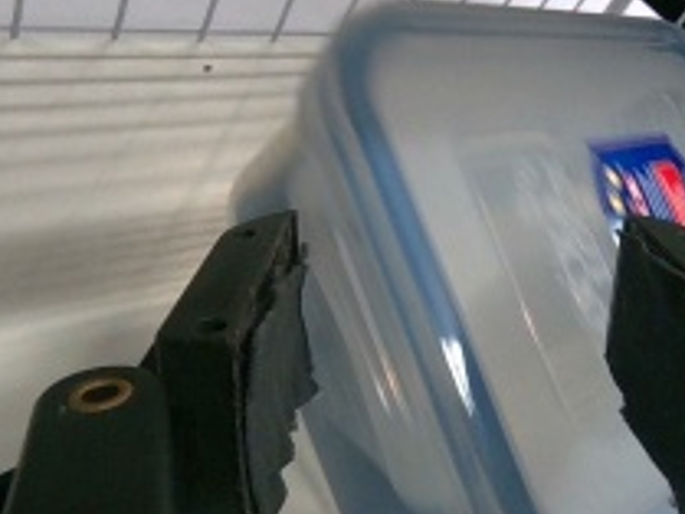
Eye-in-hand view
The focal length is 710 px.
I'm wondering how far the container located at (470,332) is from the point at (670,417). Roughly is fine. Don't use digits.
Twenty-five millimetres

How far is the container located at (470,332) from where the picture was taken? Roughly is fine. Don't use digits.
Eighty-six millimetres

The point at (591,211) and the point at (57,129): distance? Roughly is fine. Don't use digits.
One hundred twenty-one millimetres

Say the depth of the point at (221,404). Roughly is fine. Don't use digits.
Seventy-three millimetres

